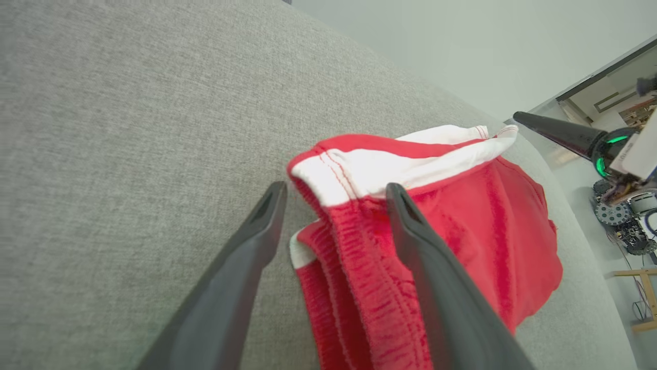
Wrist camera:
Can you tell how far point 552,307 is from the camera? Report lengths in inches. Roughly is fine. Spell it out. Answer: nine inches
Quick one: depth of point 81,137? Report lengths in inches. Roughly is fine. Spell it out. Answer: four inches
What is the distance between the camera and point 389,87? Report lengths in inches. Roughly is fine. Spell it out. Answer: ten inches
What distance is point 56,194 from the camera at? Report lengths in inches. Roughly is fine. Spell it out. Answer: three inches
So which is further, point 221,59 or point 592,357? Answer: point 592,357
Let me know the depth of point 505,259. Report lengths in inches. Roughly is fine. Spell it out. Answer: seven inches
